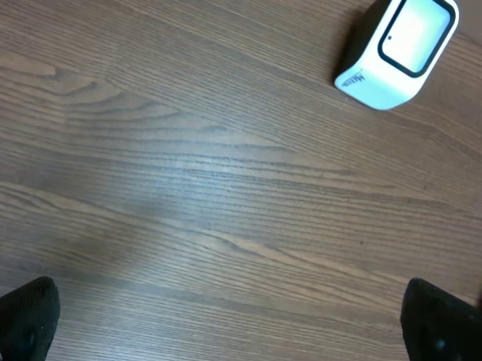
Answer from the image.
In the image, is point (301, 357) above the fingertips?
no
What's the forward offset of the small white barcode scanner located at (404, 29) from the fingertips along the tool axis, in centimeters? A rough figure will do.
roughly 33 cm
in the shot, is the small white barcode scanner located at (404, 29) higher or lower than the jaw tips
higher
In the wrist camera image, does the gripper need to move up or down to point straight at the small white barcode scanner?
up
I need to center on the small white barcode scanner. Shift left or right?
right
